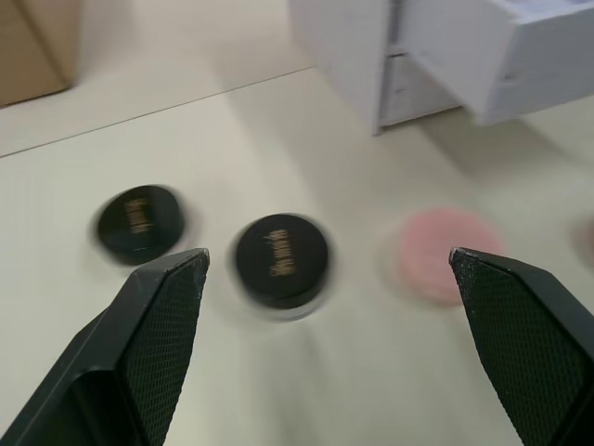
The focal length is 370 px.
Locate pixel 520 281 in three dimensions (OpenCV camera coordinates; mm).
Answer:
(46, 12, 73)

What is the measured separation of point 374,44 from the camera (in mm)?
220

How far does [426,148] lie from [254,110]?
5.57 inches

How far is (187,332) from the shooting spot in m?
0.083

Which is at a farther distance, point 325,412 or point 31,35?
point 31,35

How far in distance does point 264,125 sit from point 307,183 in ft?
0.247

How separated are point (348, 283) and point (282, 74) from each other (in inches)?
8.63

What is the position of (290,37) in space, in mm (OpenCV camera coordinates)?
(-3, -184, 369)

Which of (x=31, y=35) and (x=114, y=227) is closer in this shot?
(x=114, y=227)

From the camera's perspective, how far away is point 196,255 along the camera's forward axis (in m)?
0.095

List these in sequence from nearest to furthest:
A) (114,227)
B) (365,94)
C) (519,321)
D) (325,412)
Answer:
(519,321)
(325,412)
(114,227)
(365,94)

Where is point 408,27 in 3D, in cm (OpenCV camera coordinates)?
(6.5, -10.9, 20.6)

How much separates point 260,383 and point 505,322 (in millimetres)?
119

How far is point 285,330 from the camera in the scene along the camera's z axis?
182 millimetres

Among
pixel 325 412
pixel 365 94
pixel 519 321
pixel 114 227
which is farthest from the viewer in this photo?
pixel 365 94

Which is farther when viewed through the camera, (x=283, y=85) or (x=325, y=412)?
(x=283, y=85)

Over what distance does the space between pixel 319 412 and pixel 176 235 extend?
11.7 cm

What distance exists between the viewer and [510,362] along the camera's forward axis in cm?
7.5

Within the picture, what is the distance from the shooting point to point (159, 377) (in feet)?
0.222

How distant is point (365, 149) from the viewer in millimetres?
259

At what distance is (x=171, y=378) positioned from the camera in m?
0.073

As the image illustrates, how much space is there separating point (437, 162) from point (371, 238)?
0.258 ft

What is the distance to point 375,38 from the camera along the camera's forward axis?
8.54 inches
